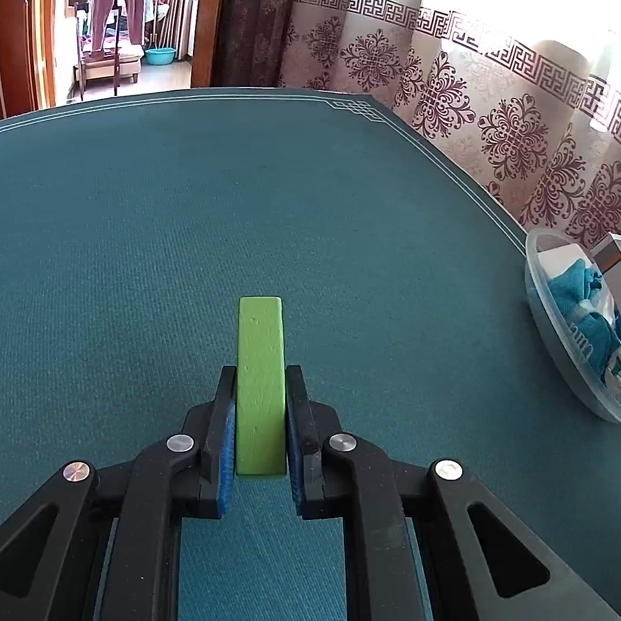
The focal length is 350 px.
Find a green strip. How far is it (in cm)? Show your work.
Pixel: (261, 338)
Opposite edges: (237, 386), (284, 386)
Apparent size = 284 - 237 = 47 px
Physical size: about 1.4 cm
Distance = focal length * physical size / apparent size = 350 * 1.4 / 47 = 10.4 cm
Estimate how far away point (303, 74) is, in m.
0.744
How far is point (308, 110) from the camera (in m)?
0.398
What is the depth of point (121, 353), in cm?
15.9
